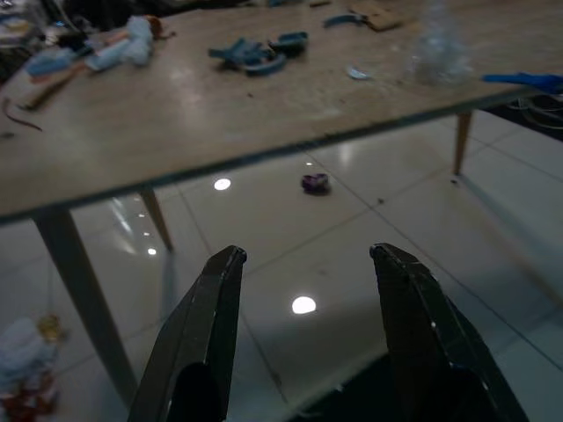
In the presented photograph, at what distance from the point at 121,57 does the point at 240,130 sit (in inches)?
17.38

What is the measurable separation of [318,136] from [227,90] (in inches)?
7.71

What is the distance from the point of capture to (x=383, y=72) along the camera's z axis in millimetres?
461

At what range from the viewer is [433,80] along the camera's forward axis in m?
0.405

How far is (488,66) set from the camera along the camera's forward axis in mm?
415

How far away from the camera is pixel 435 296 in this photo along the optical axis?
3.20 inches

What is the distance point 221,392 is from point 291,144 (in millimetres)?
322

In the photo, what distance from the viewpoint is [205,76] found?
0.565 meters

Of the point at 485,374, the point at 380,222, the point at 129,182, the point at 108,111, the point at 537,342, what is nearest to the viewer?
the point at 485,374

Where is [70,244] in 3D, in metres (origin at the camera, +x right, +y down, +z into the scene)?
(-0.297, 0.048, 0.495)

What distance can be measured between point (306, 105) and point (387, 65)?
136 mm

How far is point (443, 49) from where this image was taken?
0.394 meters

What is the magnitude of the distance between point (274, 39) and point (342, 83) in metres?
0.254

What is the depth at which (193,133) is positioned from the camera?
0.430 metres

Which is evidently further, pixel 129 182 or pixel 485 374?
pixel 129 182

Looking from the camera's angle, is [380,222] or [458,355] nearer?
[458,355]

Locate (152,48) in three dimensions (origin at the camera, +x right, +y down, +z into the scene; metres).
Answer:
(-0.278, -0.338, 0.748)

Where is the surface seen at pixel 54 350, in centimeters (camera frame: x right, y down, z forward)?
(-72.7, 43.9, 112.1)

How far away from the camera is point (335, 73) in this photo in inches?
19.16

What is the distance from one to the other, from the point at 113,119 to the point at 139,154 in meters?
0.129

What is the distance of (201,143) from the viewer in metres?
0.409

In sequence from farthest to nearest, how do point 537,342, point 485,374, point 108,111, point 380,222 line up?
1. point 380,222
2. point 537,342
3. point 108,111
4. point 485,374

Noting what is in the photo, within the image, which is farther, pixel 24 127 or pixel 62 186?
pixel 24 127
